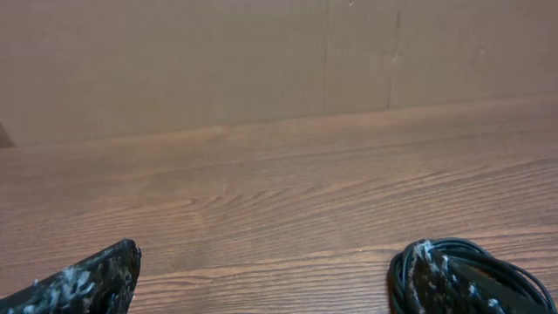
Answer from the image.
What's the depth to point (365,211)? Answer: 354 mm.
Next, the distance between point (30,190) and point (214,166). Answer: 292 mm.
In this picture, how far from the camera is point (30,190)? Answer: 447 mm.
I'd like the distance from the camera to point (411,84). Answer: 621 mm.
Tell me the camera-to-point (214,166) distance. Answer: 473 mm.
